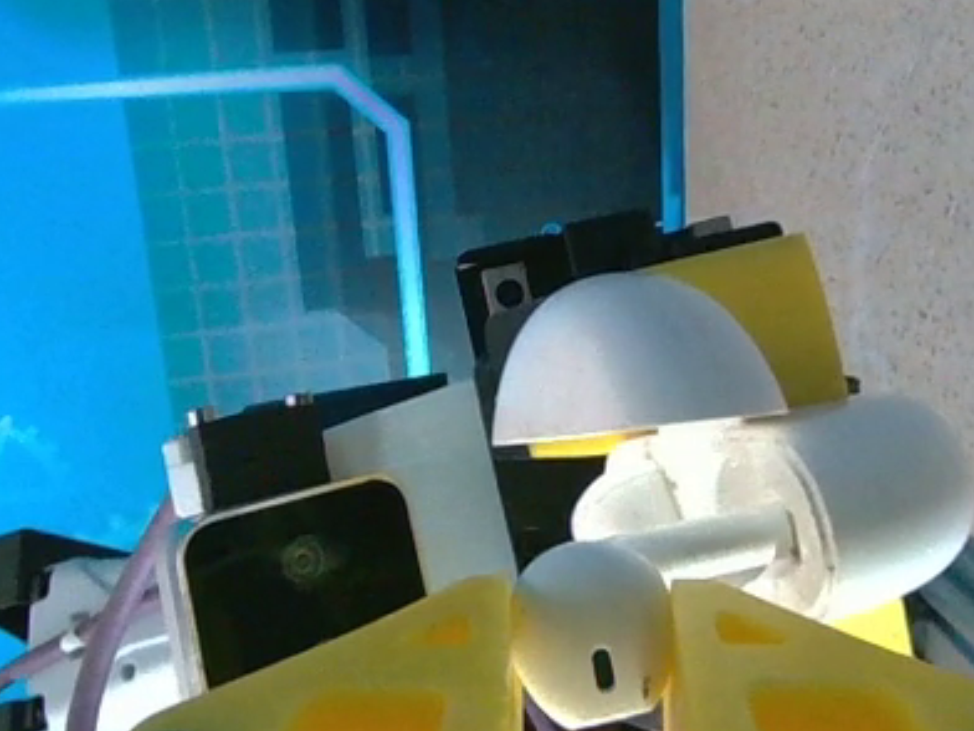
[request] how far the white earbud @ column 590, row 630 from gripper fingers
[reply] The fingertips are 1.1 cm from the white earbud @ column 590, row 630.
